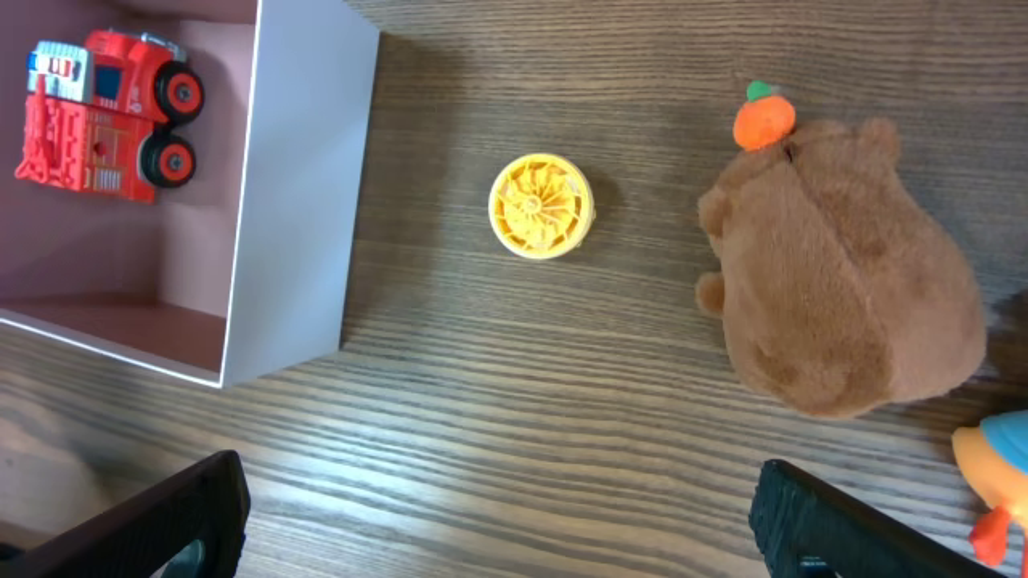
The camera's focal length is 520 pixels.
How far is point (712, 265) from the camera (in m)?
0.257
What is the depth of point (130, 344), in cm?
25.1
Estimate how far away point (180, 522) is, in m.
0.075
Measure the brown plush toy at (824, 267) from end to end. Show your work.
Actual size ≈ 10.2 cm
Edge pixels: (760, 148), (897, 401)
Size in pixels = sqrt((897 - 760)^2 + (401 - 148)^2) = 288 px
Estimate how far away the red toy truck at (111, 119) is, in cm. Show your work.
Actual size ≈ 9.0 cm
Edge pixels: (104, 193), (120, 34)
Size in pixels = sqrt((120 - 104)^2 + (193 - 34)^2) = 160 px
Distance = focal length * actual size / size in pixels = 520 * 9.0 / 160 = 29.2 cm
